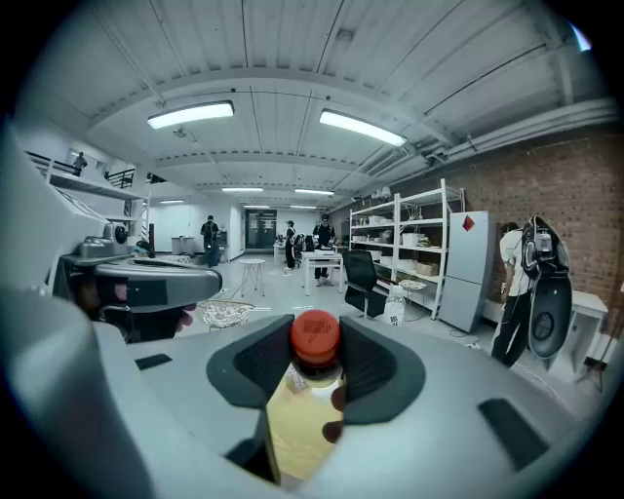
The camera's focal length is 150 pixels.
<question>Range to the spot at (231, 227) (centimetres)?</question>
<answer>509 cm</answer>
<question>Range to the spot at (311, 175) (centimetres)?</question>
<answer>399 cm</answer>
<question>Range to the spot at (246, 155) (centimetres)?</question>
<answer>268 cm</answer>
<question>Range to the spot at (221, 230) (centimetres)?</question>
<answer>496 cm</answer>
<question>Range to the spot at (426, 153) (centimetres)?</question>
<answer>191 cm</answer>
